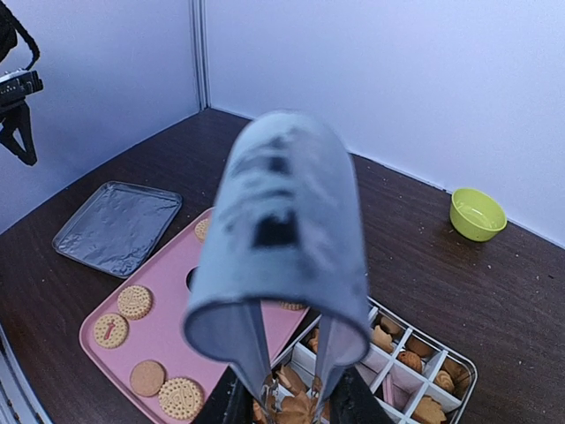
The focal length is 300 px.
the surface at (x=465, y=180)/the surface at (x=337, y=363) farther from lens ... The surface at (x=465, y=180)
the surface at (x=409, y=154)/the surface at (x=440, y=87) farther from lens ... The surface at (x=409, y=154)
the surface at (x=391, y=296)/the surface at (x=275, y=33) farther from lens ... The surface at (x=275, y=33)
depth reading for the surface at (x=412, y=36) ... 456 millimetres
